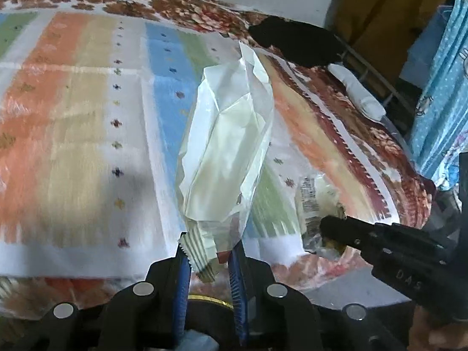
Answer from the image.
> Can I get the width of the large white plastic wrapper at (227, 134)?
I'd say 3.6 centimeters.
